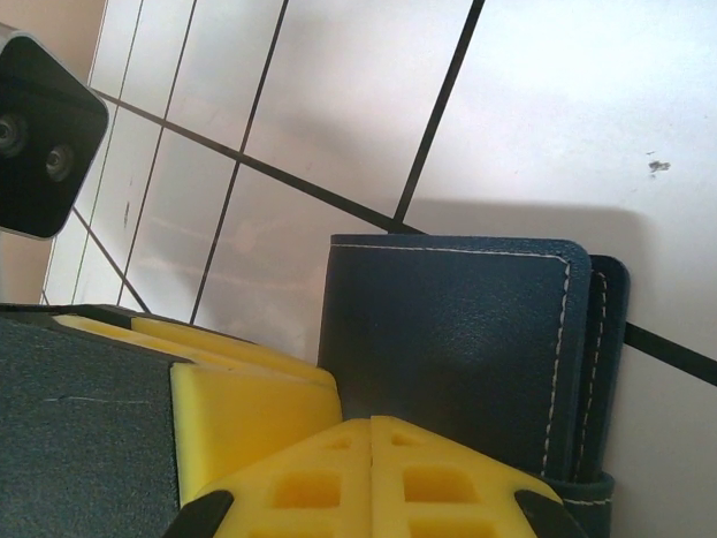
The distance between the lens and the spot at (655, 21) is 9.0 cm.
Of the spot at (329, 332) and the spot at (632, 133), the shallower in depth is the spot at (632, 133).
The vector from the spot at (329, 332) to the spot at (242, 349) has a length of 2.5 cm.
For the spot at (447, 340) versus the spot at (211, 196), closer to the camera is the spot at (447, 340).
